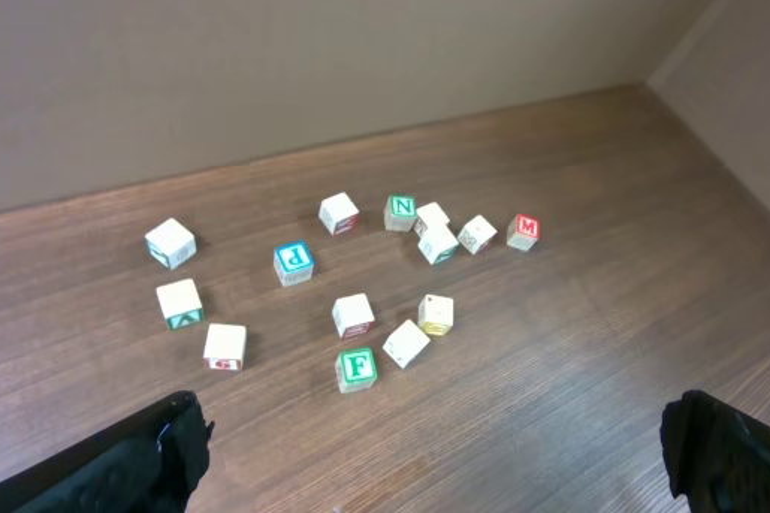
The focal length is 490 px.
- how wide would u say the animal cube at <169, 241> is
Answer in a sentence.
- I'd say 1.5 in.
- Set the gripper width for the bee-and-Y cube at <353, 316>: how wide is it? Tell me briefly.
- About 1.4 in.
- The animal cube at <169, 241> is how far from the camera? Tell me briefly.
- 17.5 in.
